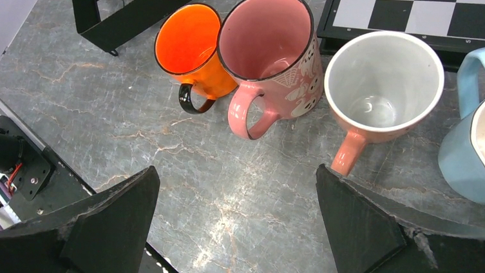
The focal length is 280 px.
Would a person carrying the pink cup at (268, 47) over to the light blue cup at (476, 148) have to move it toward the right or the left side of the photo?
right
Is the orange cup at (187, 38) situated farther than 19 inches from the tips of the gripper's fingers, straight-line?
No.
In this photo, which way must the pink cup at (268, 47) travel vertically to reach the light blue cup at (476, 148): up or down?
down
